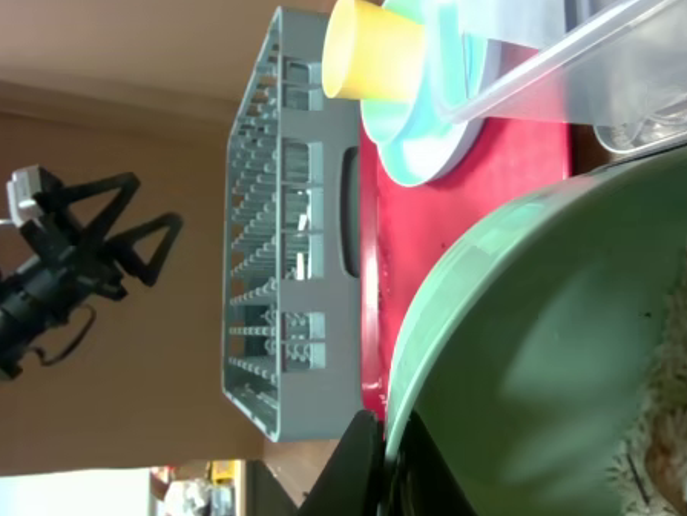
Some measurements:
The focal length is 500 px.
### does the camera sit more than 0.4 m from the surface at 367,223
yes

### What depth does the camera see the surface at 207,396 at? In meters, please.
1.049 m

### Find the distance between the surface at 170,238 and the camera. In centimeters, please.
53.2 cm

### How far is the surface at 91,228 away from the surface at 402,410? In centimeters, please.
42.3 cm

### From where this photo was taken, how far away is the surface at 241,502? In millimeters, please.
1770 mm

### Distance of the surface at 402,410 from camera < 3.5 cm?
no

